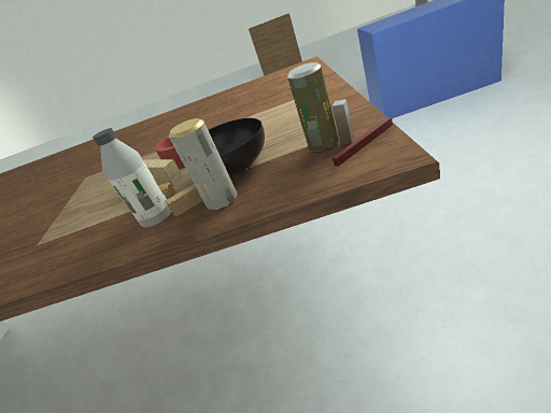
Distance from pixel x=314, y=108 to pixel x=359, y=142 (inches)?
3
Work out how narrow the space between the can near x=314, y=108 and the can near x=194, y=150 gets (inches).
6
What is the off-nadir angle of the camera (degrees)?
57
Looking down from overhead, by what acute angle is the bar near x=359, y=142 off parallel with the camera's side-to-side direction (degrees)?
39
